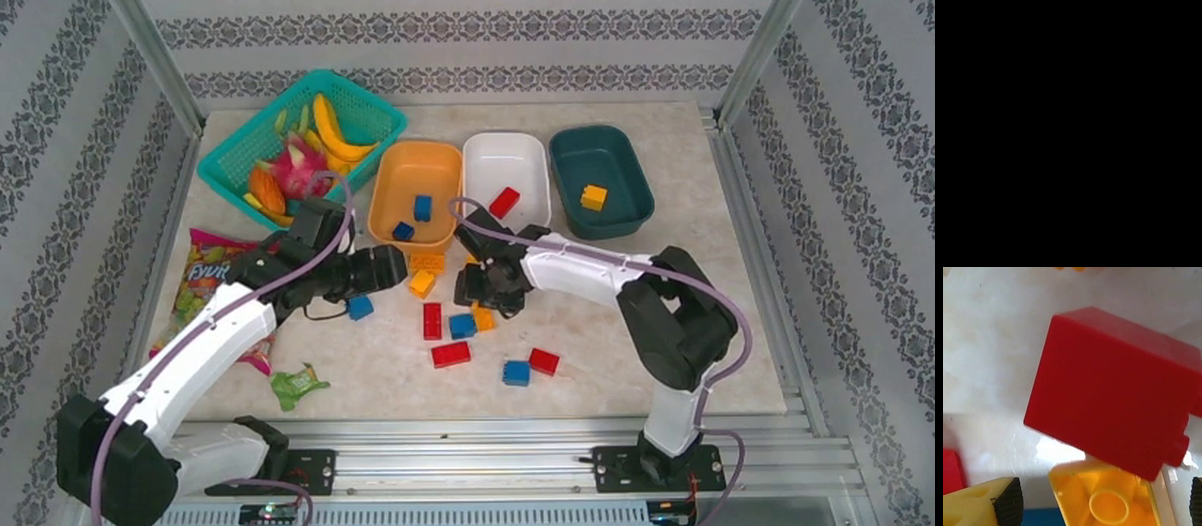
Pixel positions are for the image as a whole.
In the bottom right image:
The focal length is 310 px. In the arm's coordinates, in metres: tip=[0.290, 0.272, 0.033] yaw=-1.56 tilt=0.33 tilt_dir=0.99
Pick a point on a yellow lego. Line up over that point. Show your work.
Yellow lego: pixel (1109, 523)
Where the gripper would land: (1108, 490)
Offset right in the image ≈ 0.000 m
Offset up in the image ≈ -0.012 m
Image right, in the arm's axes = (cos(yaw), sin(yaw)) = (cos(-1.56), sin(-1.56)) = (0.011, -1.000)
Image up, in the arm's axes = (-sin(yaw), cos(yaw)) = (1.000, 0.011)
Move = offset right × image right + offset up × image up = 0.000 × (0.011, -1.000) + (-0.012) × (1.000, 0.011) = (-0.012, 0.000) m
New position = tip + move = (0.290, 0.272) + (-0.012, 0.000) = (0.278, 0.272) m
Distance to move = √((-0.012)² + 0.000²) = 0.012 m
Lined up to begin with (within 0.02 m)? 0.012 < 0.02, so yes
